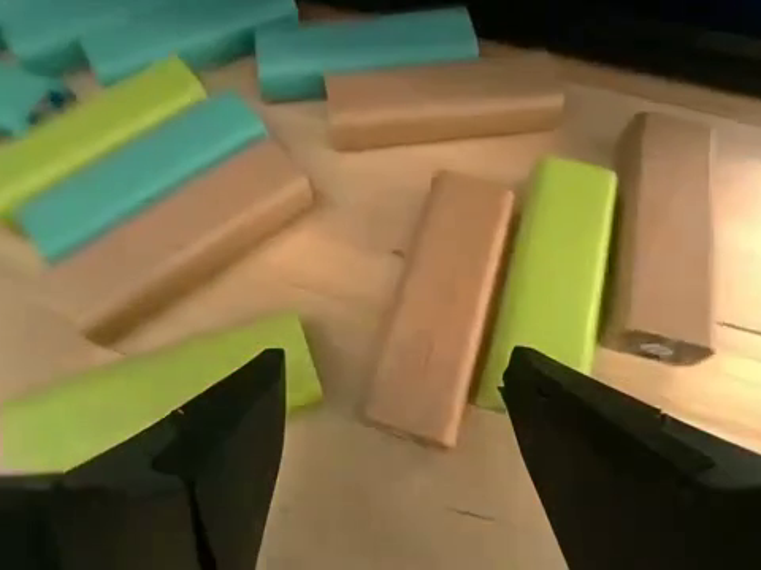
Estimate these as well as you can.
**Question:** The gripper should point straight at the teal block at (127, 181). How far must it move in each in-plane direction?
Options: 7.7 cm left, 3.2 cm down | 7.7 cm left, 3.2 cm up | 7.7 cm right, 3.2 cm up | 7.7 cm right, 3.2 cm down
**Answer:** 7.7 cm left, 3.2 cm up

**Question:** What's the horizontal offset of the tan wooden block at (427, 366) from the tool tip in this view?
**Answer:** 0.7 cm right

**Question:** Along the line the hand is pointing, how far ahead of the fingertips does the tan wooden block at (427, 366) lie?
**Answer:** 1.2 cm

